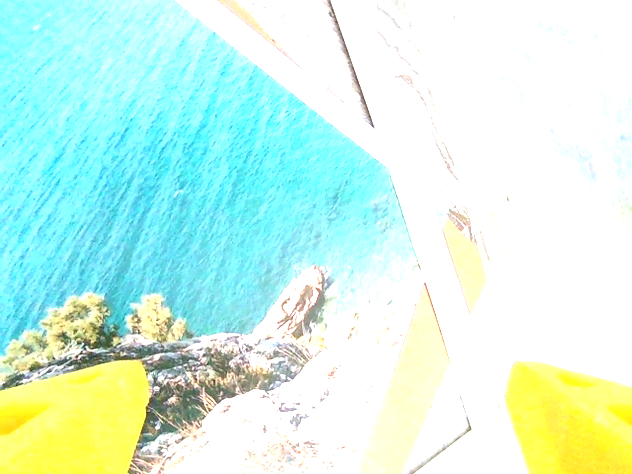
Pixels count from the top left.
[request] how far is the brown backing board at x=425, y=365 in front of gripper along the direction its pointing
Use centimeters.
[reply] 9.5
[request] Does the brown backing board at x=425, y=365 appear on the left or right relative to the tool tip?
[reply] right
